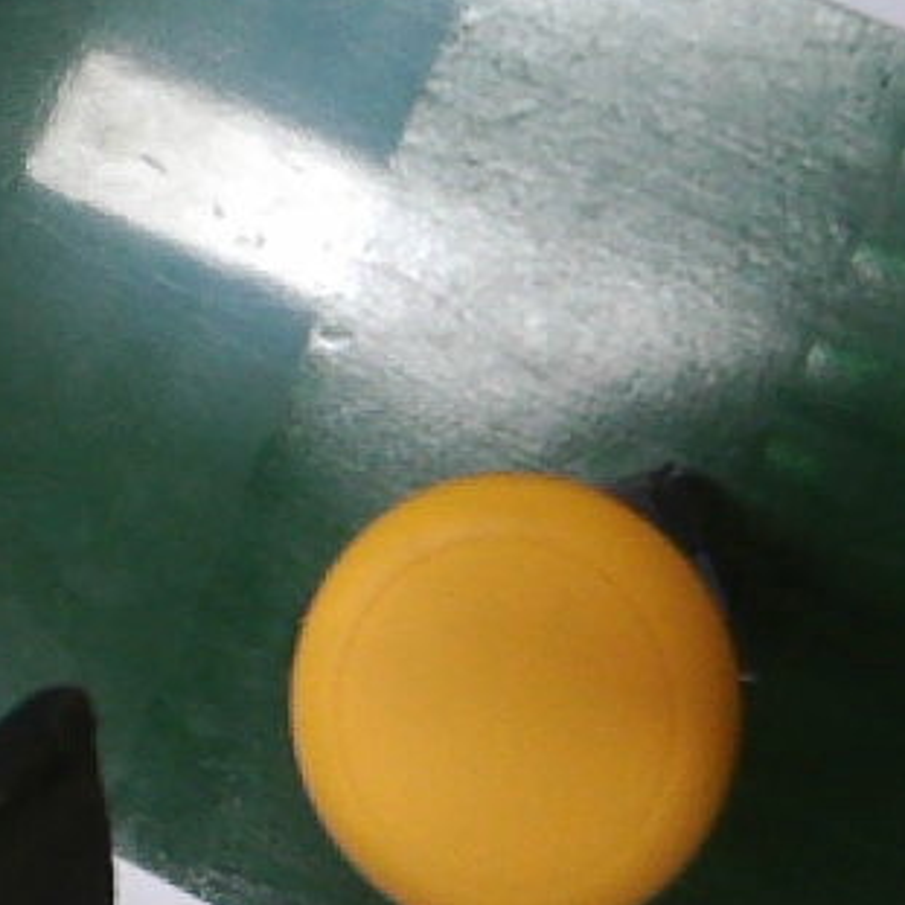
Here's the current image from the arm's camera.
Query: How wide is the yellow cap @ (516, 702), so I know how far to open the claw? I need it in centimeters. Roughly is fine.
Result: 3
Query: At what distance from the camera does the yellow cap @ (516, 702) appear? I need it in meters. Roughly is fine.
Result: 0.10
